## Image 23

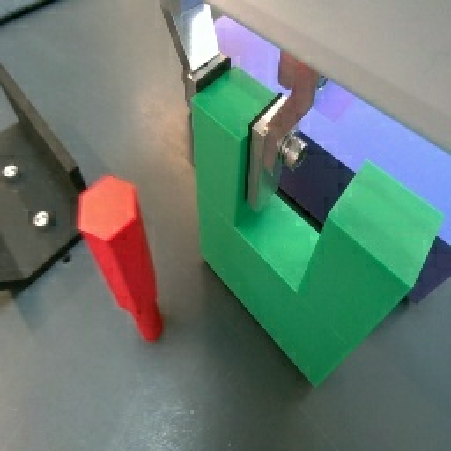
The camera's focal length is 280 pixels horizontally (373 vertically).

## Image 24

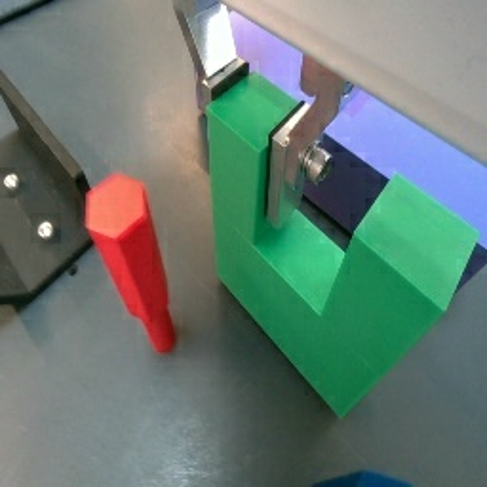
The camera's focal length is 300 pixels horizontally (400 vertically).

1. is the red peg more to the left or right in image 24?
left
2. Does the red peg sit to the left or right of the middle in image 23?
left
